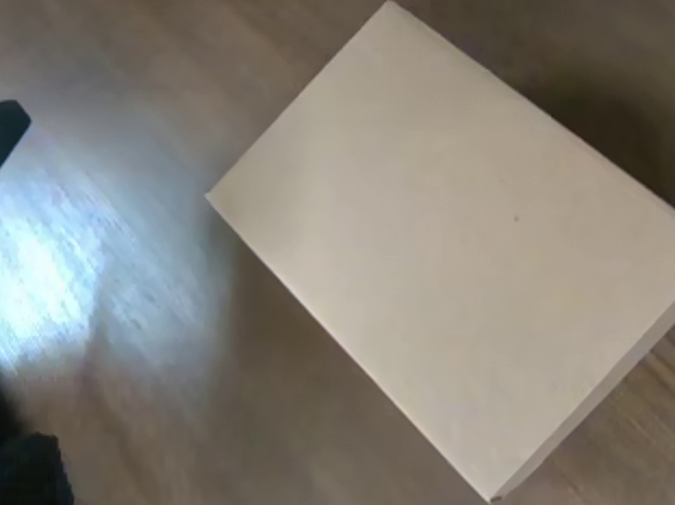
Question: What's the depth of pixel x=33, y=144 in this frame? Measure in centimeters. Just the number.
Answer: 55.7

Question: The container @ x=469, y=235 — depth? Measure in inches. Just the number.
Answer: 11.8

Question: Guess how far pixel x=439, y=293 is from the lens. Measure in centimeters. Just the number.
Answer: 29.8

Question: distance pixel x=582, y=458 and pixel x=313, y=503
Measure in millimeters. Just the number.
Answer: 151

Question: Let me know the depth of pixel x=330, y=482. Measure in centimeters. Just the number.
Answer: 40.4

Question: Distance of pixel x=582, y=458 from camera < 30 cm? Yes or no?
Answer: No

